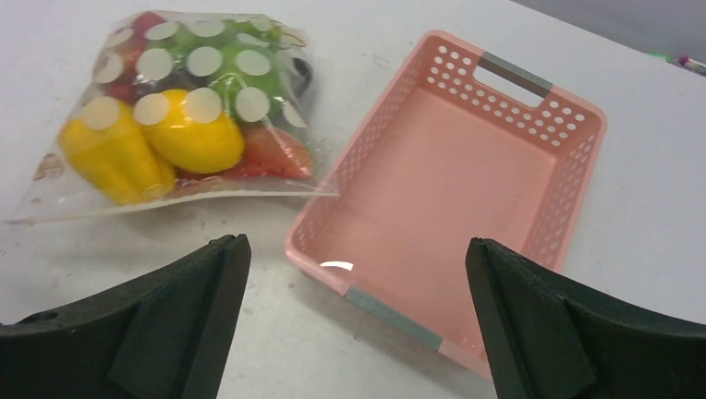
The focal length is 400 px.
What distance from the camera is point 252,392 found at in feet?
1.13

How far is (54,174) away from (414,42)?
1.384 feet

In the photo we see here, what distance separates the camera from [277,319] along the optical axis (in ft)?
1.22

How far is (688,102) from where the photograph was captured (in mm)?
527

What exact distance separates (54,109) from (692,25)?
32.17 inches

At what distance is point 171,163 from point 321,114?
0.585 feet

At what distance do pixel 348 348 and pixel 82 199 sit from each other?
257 mm

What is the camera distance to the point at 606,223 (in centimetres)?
44.1

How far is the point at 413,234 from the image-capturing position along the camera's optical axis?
0.41 metres

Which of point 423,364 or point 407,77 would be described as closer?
point 423,364

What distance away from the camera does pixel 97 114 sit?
1.074 ft

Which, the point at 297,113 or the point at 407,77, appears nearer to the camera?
the point at 297,113

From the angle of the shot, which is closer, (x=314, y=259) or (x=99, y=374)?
(x=99, y=374)

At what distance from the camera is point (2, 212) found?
39.1 cm

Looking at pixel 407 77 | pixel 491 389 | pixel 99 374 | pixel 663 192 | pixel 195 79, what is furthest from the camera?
pixel 663 192

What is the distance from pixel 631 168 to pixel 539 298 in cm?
49.0

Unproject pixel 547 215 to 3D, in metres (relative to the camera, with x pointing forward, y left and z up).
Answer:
(0.400, -0.198, -0.016)

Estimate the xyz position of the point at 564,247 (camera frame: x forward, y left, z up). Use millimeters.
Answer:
(333, -179, -40)

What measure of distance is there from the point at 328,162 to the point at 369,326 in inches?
7.01

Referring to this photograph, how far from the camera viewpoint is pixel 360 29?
528mm

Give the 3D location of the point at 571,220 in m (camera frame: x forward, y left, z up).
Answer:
(0.344, -0.192, -0.018)

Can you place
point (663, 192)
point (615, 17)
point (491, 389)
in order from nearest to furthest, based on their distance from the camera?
point (491, 389) < point (663, 192) < point (615, 17)

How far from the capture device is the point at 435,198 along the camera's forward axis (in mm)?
432
